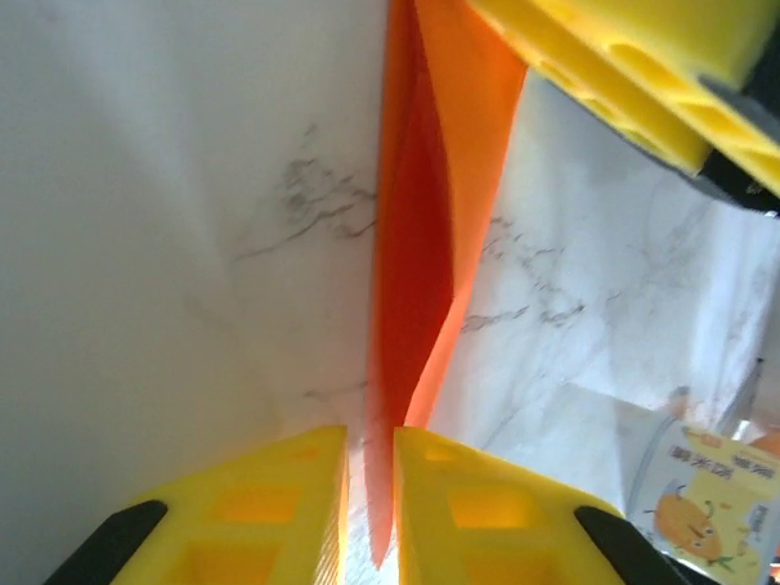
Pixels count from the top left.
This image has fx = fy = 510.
> What's the along-axis gap between the gripper tips and the thin bright-orange paper sheet at pixel column 452, row 73? (in centimetres) Return JSON.
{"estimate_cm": 3.0}
> Relative to the hand, does the thin bright-orange paper sheet at pixel column 452, row 73 fall on the left or right? Return JSON.
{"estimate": "right"}
